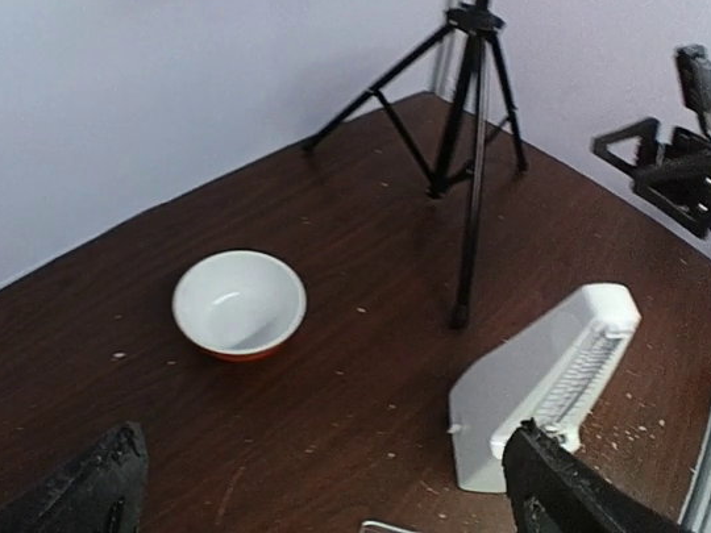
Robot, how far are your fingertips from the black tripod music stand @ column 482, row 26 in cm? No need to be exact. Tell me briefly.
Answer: roughly 43 centimeters
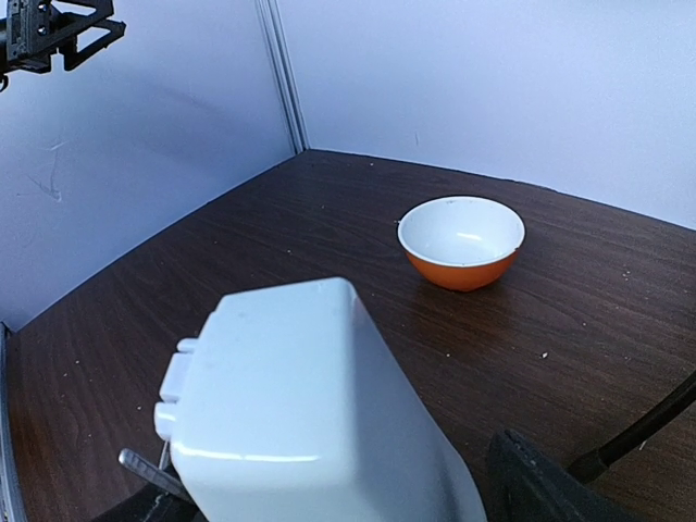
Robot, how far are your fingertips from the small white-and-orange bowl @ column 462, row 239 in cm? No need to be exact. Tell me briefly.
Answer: roughly 31 centimeters
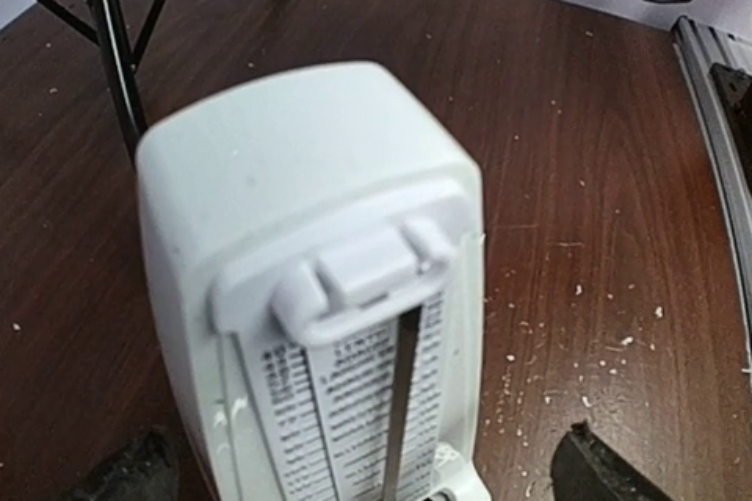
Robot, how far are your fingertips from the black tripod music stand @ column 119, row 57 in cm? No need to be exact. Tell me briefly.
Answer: roughly 22 centimeters
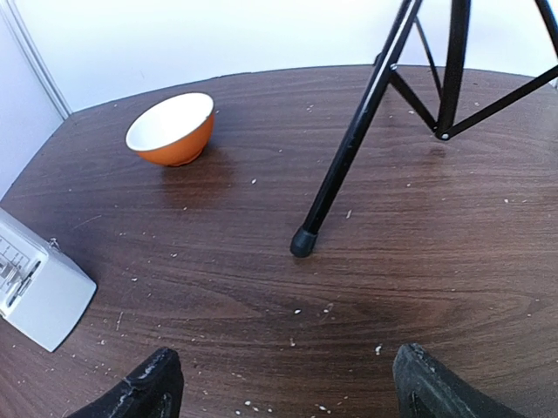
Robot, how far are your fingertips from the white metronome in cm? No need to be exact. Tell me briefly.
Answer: roughly 25 centimeters
